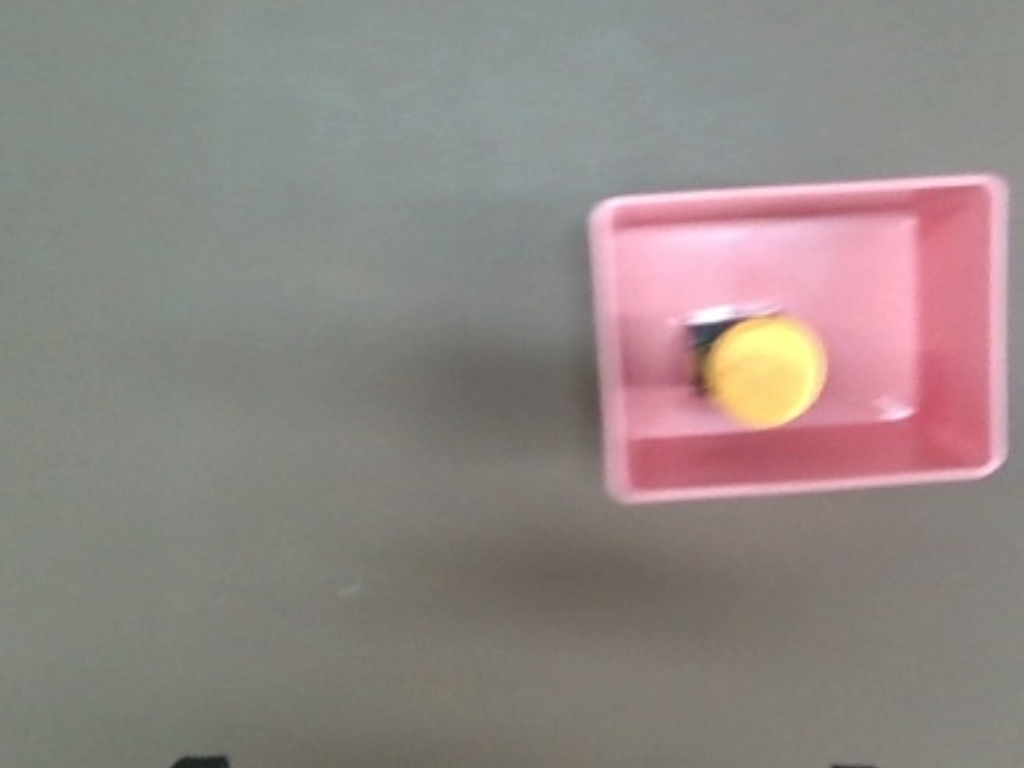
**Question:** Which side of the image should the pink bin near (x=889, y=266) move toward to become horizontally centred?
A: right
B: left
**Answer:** B

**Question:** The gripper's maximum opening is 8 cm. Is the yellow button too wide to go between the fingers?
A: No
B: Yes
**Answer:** A

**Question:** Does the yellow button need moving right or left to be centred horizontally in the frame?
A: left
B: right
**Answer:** A

